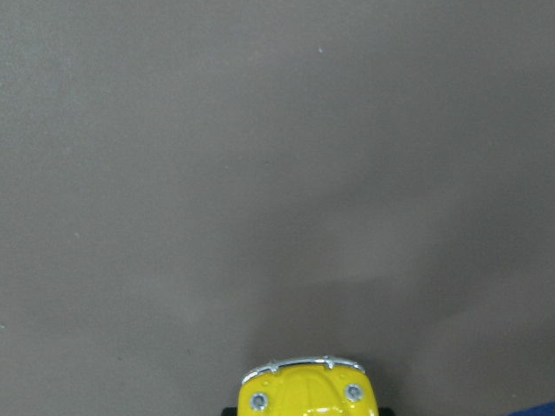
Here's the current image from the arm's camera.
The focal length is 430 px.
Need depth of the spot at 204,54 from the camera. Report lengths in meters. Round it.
0.17 meters
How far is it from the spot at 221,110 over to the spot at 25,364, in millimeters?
132 millimeters
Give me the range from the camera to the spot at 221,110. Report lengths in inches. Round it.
7 inches
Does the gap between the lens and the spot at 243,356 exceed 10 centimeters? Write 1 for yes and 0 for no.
1
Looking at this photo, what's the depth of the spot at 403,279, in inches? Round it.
7 inches
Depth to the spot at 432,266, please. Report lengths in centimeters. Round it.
16 centimeters
